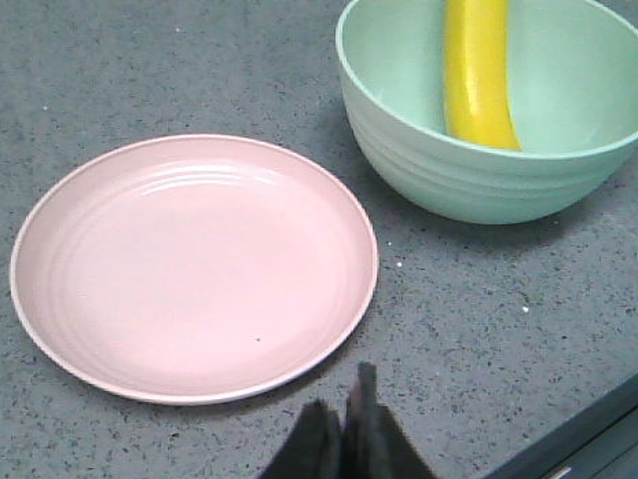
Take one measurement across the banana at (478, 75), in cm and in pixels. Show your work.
True span ≈ 3.9 cm
Edge pixels: (444, 78), (506, 73)
Span in the image = sqrt((506 - 444)^2 + (78 - 73)^2) = 62 px
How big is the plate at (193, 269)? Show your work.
True span ≈ 19.2 cm
Edge pixels: (10, 269), (376, 269)
Span in the image = 376 - 10 = 366 px
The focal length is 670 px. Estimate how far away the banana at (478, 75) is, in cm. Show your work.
Depth = focal length * true span / span in the image = 670 * 3.9 / 62 = 42.1 cm
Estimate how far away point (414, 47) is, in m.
0.474
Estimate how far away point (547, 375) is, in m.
0.372
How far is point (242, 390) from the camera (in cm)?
31.9
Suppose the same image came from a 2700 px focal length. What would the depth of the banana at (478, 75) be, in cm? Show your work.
Depth = focal length * true span / span in the image = 2700 * 3.9 / 62 = 169.8 cm
